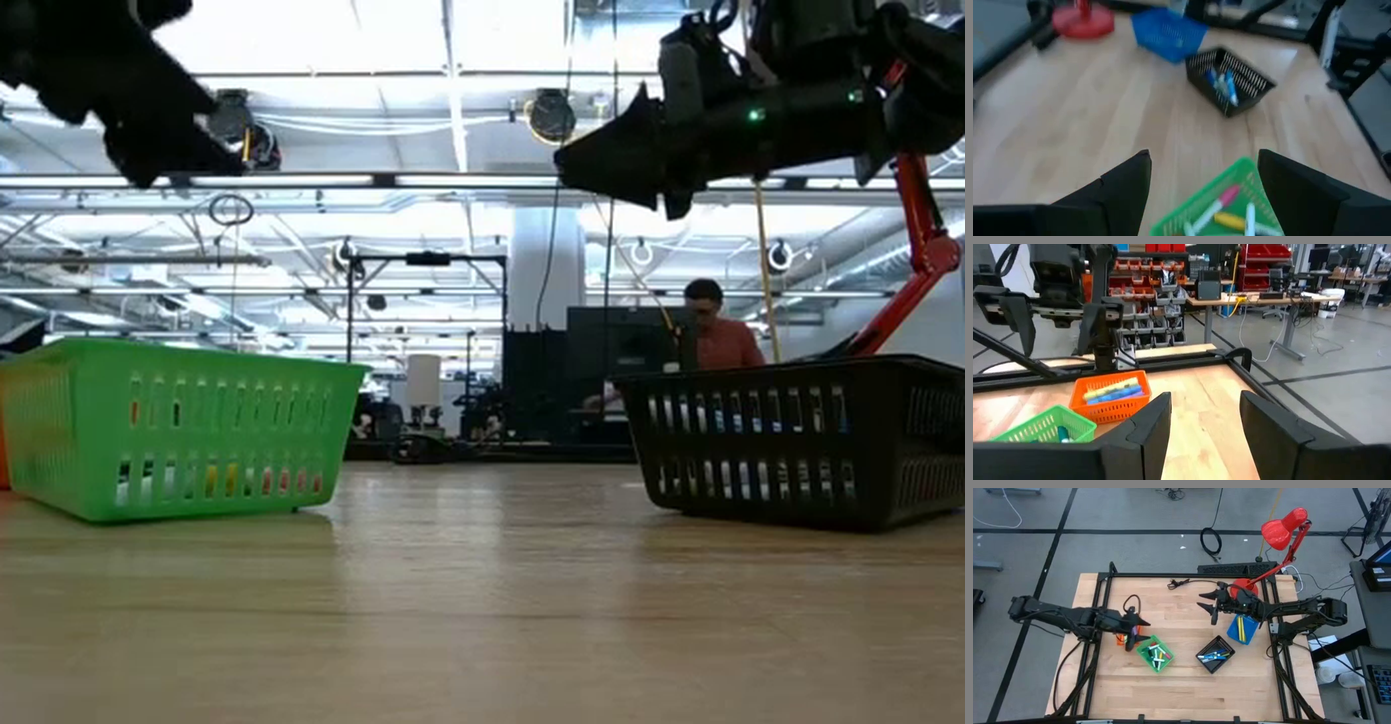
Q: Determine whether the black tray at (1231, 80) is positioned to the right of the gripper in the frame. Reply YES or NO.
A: YES
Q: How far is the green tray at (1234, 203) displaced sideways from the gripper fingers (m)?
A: right by 0.056 m
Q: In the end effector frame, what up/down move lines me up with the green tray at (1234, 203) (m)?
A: down by 0.141 m
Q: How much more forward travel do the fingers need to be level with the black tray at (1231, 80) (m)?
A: 0.322 m
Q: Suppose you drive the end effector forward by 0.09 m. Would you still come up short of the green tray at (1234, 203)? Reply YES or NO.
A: YES
